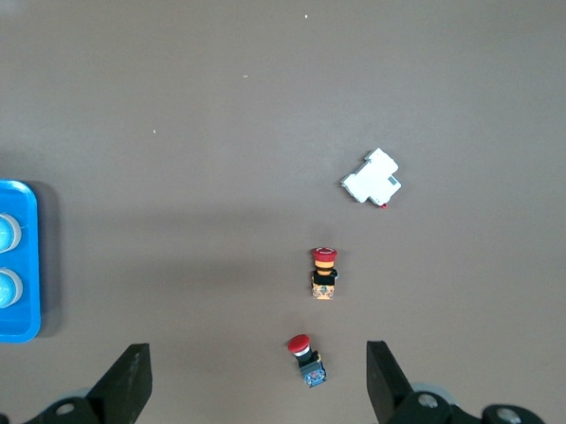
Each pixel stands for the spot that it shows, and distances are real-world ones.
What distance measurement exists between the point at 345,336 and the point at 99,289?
41.9 cm

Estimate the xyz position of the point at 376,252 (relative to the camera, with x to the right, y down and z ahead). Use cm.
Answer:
(15.2, 6.5, 59.4)

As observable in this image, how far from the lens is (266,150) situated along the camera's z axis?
580 millimetres

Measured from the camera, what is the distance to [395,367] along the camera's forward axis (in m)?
0.12

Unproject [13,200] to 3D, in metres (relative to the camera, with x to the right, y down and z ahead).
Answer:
(-0.436, -0.019, 0.588)

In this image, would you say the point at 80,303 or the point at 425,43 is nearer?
the point at 425,43

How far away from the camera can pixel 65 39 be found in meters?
0.56

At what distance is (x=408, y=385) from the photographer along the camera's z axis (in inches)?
4.49

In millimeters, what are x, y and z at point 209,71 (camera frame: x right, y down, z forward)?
(-114, -218, 568)

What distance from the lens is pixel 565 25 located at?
0.55 m

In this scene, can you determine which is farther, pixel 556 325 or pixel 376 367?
pixel 556 325

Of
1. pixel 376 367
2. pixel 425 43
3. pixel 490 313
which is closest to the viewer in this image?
pixel 376 367

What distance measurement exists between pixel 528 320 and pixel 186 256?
57.6 cm

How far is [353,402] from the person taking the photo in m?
0.62

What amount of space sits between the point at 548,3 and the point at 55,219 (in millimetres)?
837

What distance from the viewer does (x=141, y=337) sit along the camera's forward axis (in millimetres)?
614

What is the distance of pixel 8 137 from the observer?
1.908ft

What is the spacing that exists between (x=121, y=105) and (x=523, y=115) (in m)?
0.63

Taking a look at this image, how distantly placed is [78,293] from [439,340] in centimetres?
60.9

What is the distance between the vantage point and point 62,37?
56.5 centimetres

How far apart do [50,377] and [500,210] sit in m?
0.80

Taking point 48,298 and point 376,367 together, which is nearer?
point 376,367

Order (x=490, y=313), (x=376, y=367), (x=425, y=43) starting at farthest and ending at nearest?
(x=490, y=313), (x=425, y=43), (x=376, y=367)
